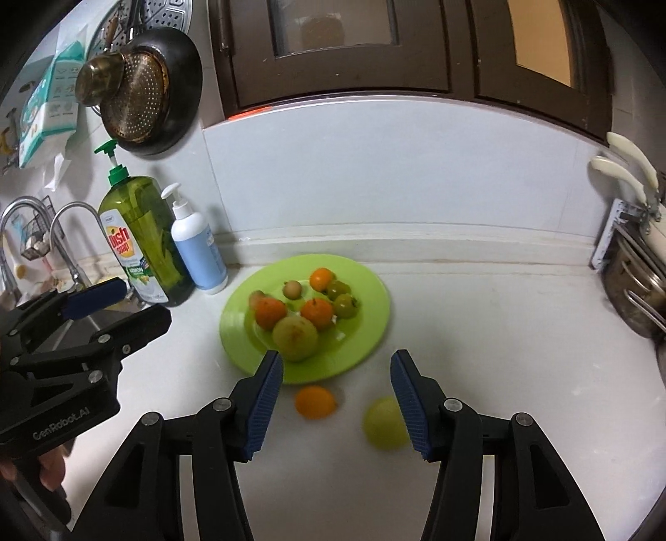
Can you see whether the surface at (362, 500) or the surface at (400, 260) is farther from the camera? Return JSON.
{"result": "surface at (400, 260)"}
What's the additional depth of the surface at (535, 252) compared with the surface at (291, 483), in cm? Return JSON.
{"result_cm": 17}
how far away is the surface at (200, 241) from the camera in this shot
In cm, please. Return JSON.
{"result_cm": 33}
